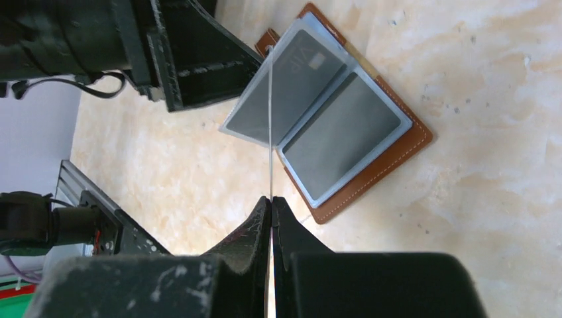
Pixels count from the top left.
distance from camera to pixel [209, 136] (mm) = 327
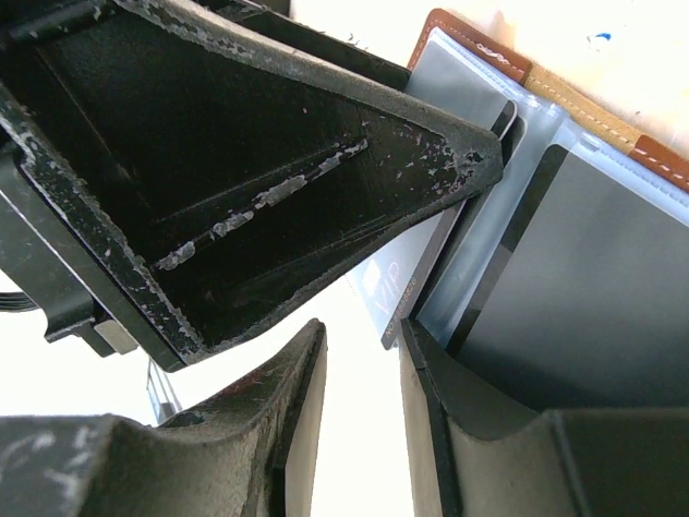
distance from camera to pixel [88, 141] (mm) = 79
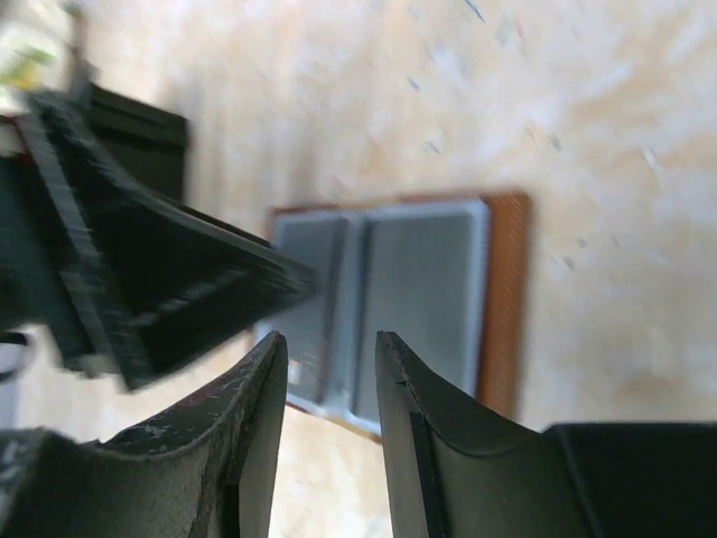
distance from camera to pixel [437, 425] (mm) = 77
